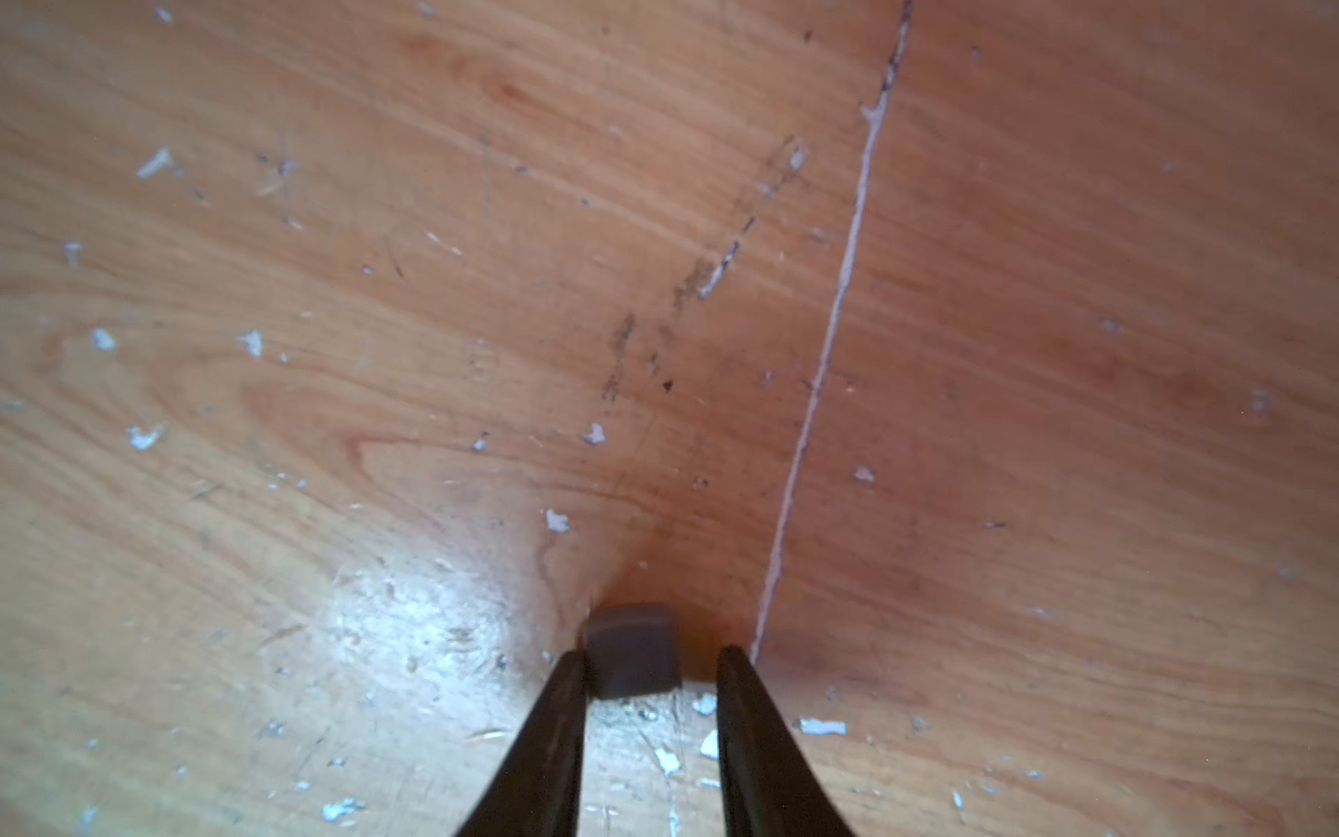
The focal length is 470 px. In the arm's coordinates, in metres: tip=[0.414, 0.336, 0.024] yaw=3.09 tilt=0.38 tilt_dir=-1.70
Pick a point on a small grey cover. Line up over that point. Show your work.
Small grey cover: at (633, 647)
Spot straight below the gripper: (659, 676)
Error right in the image ≈ -0.004 m
Error up in the image ≈ 0.006 m
Image right, in the arm's axes = (cos(yaw), sin(yaw)) = (cos(3.09), sin(3.09)) = (-0.999, 0.052)
Image up, in the arm's axes = (-sin(yaw), cos(yaw)) = (-0.052, -0.999)
Move = error right × image right + error up × image up = -0.004 × (-0.999, 0.052) + 0.006 × (-0.052, -0.999) = (0.004, -0.006) m
Target = tip + move = (0.414, 0.336) + (0.004, -0.006) = (0.418, 0.330) m
Distance to move = √(0.004² + (-0.006)²) = 0.007 m
Lined up to begin with (within 0.02 m)? 0.007 < 0.02, so yes
